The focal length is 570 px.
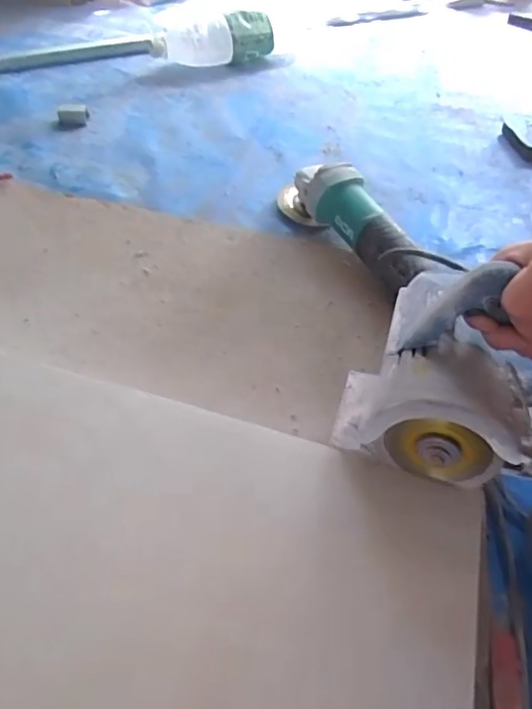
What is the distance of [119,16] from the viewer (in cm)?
117.8

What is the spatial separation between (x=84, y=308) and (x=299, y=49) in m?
0.927

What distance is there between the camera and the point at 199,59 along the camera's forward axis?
1.050 meters

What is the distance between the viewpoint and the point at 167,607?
1.447 feet

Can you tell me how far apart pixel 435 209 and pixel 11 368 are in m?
0.612

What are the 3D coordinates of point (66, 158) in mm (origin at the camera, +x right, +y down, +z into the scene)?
(-309, -305, 858)

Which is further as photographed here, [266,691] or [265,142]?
[265,142]

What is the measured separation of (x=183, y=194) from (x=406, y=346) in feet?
1.526

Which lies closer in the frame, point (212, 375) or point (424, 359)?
point (424, 359)

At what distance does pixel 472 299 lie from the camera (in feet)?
1.399

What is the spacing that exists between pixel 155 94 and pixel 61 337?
1.889 feet

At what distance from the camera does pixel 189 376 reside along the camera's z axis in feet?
2.014

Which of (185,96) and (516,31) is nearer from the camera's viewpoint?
(185,96)

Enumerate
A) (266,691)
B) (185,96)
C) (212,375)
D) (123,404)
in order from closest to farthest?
1. (266,691)
2. (123,404)
3. (212,375)
4. (185,96)

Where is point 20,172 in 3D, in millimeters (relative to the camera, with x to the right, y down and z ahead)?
(-363, -272, 825)

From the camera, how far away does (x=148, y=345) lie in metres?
0.637

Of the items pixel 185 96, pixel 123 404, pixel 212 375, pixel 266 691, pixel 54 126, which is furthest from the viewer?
pixel 185 96

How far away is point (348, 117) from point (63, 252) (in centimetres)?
57.8

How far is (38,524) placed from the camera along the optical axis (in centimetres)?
44.1

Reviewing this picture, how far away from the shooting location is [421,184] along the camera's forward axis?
2.872ft

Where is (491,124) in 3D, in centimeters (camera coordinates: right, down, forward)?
(41.2, -42.1, 99.2)

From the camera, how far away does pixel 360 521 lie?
1.586 feet

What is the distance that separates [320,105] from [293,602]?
34.10 inches
